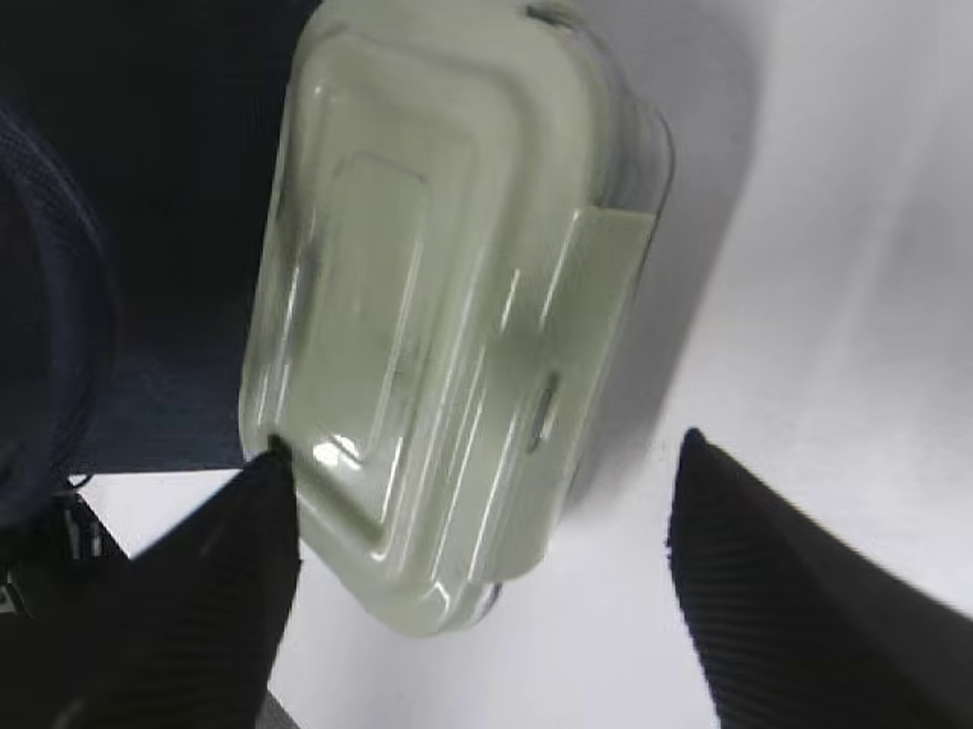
Input: how far forward must the claw go to be level with the box @ column 443, row 304
In cm, please. A rough figure will do. Digits only.
Output: 5
